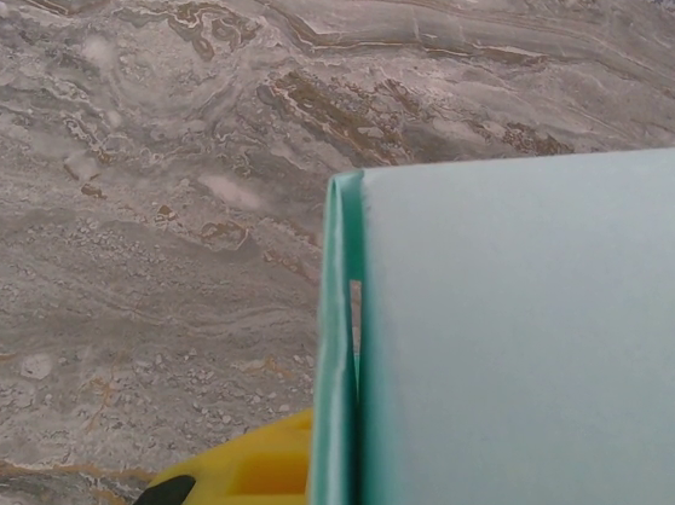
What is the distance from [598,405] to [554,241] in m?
0.026

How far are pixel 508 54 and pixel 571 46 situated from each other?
0.076 meters

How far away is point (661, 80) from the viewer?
1.353ft

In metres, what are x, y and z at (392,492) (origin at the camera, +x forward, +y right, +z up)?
(0.058, 0.007, -0.030)

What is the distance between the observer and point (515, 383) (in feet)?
0.195

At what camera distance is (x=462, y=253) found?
2.87 inches

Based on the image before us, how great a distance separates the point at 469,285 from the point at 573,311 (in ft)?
0.048

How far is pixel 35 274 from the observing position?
0.676 ft

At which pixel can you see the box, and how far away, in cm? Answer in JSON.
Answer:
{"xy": [547, 348], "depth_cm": 6.2}

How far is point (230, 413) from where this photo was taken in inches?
7.96

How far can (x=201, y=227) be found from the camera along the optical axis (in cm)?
23.5

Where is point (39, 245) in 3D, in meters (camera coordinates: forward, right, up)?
(0.212, -0.131, 0.003)

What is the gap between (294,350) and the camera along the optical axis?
0.725ft

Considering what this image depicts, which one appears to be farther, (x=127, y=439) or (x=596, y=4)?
(x=596, y=4)

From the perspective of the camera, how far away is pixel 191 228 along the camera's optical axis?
0.767 ft

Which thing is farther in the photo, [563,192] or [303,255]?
[303,255]

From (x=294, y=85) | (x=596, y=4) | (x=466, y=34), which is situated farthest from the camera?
(x=596, y=4)

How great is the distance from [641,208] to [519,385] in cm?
3.8
